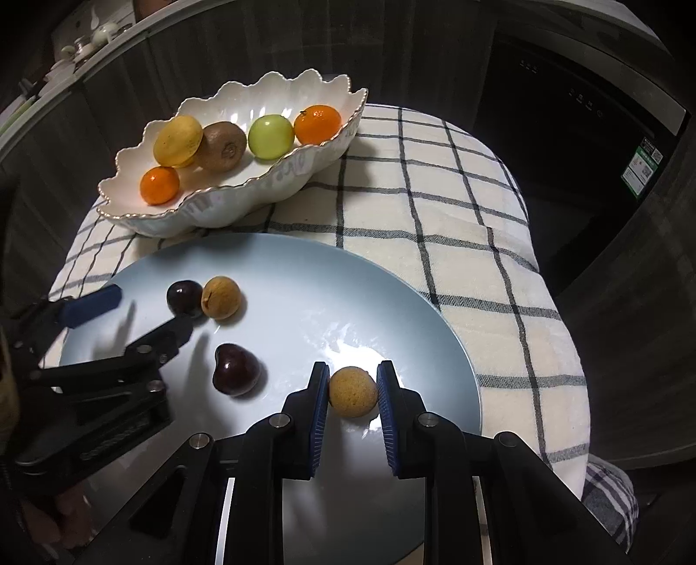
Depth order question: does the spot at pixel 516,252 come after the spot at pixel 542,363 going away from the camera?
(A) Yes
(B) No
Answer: (A)
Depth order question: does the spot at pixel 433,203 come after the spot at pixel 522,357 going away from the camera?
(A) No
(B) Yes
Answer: (B)
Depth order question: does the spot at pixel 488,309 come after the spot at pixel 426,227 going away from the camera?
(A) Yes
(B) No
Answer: (B)
